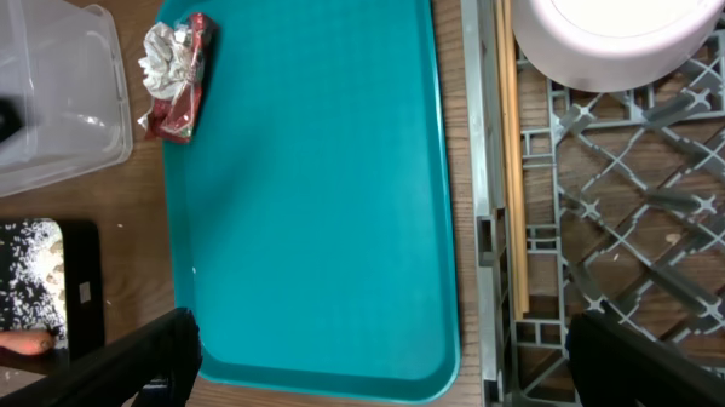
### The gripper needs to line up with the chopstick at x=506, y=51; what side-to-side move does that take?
Right 8.7 cm

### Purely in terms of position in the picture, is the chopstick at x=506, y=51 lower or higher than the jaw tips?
Higher

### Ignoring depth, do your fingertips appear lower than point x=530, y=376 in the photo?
No

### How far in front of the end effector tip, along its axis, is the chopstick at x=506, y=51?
22.5 cm

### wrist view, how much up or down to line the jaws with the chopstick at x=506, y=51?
Up 4.3 cm

